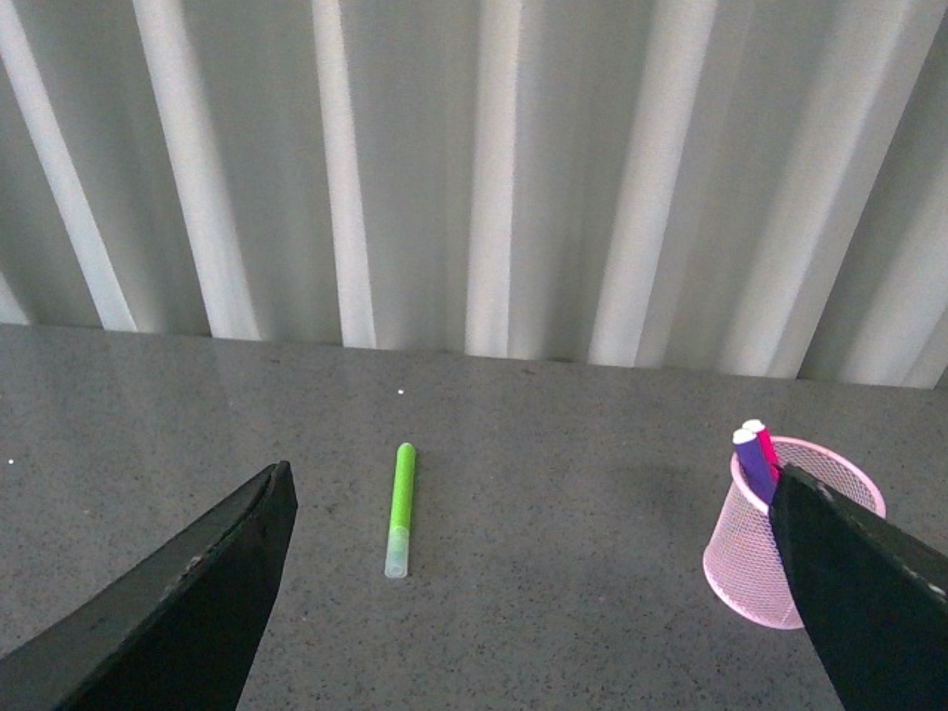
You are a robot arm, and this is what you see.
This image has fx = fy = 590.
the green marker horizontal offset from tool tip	Left 0.064 m.
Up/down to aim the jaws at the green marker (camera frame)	Down.
